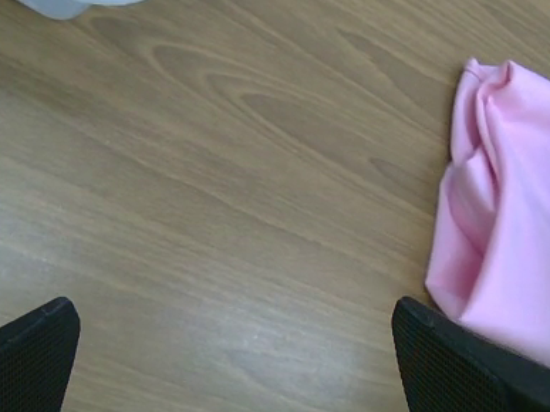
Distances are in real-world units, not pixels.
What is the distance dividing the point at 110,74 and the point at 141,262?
0.103 m

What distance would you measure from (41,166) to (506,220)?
293 millimetres

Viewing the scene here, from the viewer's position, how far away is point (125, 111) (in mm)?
302

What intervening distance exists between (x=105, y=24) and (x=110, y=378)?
0.621ft

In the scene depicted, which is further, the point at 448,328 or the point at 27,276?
the point at 27,276

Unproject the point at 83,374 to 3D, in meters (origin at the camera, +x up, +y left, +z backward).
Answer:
(-0.084, 0.096, -0.268)

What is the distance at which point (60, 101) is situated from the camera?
0.288 metres

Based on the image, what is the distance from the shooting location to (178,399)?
0.286 meters

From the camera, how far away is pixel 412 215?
0.376m

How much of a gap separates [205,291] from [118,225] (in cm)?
5.9

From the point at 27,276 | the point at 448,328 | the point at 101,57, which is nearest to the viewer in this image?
the point at 448,328

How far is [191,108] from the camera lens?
32.0 centimetres

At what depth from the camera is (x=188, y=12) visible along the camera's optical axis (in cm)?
33.0

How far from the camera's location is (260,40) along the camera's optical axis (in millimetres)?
348

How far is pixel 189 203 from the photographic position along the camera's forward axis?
1.013 ft

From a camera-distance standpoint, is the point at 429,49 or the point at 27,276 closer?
the point at 27,276

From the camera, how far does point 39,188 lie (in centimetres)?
27.5

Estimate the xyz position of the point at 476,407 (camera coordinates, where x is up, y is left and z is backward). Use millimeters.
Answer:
(-35, -35, -94)

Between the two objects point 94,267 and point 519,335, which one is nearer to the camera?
point 94,267

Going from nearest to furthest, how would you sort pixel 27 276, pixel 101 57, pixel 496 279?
pixel 27 276, pixel 101 57, pixel 496 279

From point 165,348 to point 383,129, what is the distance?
0.201m

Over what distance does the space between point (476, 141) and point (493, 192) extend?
0.040m

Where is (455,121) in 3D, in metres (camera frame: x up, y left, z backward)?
(0.059, -0.128, -0.403)
